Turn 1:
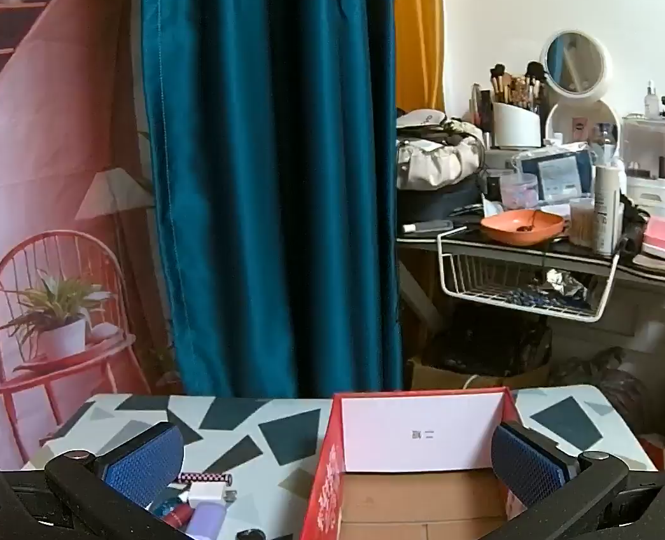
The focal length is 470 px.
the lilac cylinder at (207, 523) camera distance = 51.7 cm
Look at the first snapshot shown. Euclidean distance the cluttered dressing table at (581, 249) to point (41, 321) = 127.2 cm
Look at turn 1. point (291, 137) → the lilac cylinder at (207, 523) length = 61.3 cm
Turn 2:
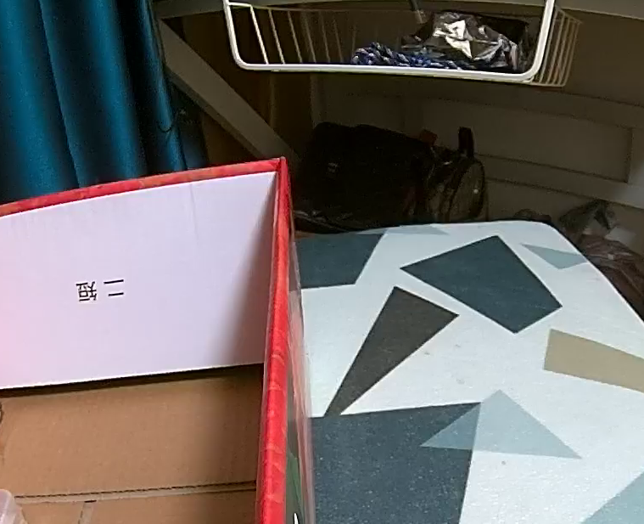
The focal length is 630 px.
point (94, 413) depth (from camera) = 35.2 cm
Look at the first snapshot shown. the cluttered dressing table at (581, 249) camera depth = 78.1 cm
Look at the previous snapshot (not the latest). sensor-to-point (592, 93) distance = 103.2 cm
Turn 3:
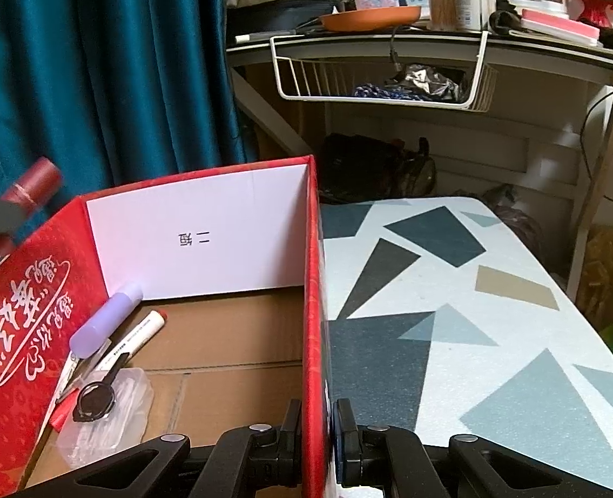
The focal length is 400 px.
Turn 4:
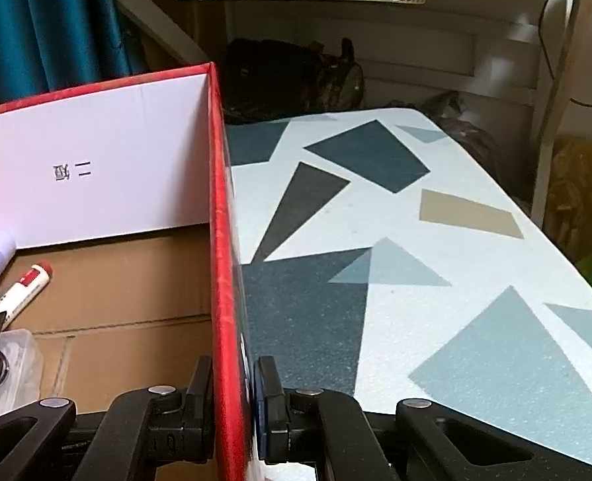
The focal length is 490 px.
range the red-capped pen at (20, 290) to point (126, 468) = 29.3 cm
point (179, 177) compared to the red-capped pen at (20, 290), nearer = The red-capped pen at (20, 290)
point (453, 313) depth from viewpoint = 30.5 cm
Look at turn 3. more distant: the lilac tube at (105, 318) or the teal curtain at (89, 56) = The teal curtain
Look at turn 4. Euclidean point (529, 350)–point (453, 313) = 5.6 cm
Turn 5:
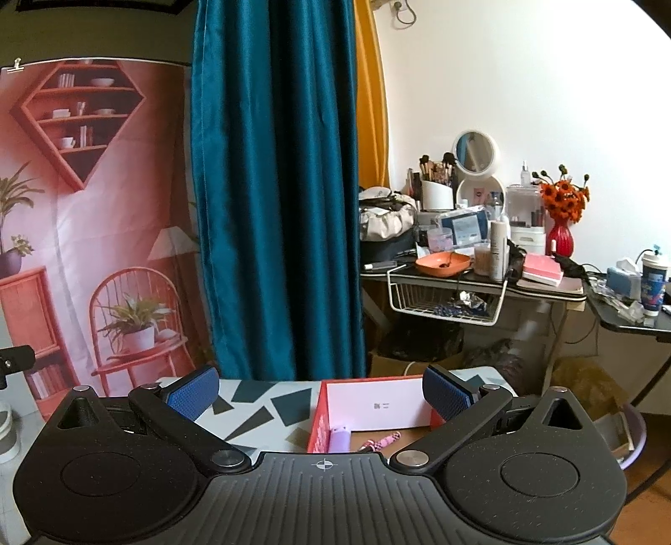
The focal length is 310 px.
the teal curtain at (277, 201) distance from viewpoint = 73.9 cm
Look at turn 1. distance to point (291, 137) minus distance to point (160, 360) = -60.6 cm
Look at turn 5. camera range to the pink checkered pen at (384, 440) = 56.5 cm
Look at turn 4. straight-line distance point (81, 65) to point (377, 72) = 71.7 cm
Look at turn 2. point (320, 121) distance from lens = 121.9 cm
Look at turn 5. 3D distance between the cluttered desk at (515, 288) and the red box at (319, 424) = 58.3 cm
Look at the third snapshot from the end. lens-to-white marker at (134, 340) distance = 32.2 cm
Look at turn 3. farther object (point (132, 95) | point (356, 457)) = Point (132, 95)
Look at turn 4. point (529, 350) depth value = 27.5 cm
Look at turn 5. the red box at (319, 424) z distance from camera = 49.8 cm
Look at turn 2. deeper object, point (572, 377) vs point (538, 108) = Point (538, 108)
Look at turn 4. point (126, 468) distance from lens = 6.2 cm
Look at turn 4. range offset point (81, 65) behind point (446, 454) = 56.7 cm
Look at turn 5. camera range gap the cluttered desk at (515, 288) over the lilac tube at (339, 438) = 13.2 cm
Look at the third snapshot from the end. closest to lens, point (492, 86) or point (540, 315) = Point (540, 315)
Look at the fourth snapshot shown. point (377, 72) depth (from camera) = 112.7 cm
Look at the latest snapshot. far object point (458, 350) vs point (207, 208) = Point (458, 350)
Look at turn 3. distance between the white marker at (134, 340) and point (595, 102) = 110.1 cm
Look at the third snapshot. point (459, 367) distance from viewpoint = 28.6 cm
